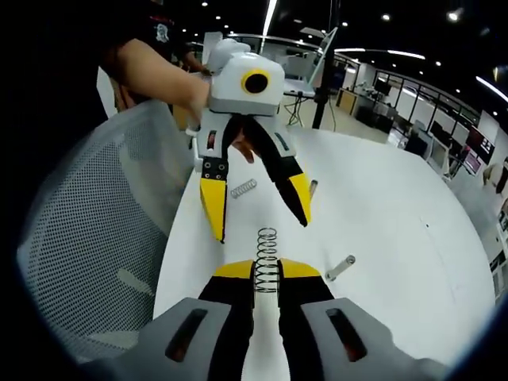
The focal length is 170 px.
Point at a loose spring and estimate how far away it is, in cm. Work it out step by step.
Pixel: (244, 188)
Edge pixels: (231, 195), (256, 181)
Span in the image = √((256 - 231)² + (195 - 181)²) = 29 px
True span ≈ 5.4 cm
Distance from the camera = focal length × true span / span in the image = 170 × 5.4 / 29 = 31.7 cm
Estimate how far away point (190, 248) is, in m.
0.207
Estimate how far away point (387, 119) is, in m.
3.777
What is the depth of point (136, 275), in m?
0.154
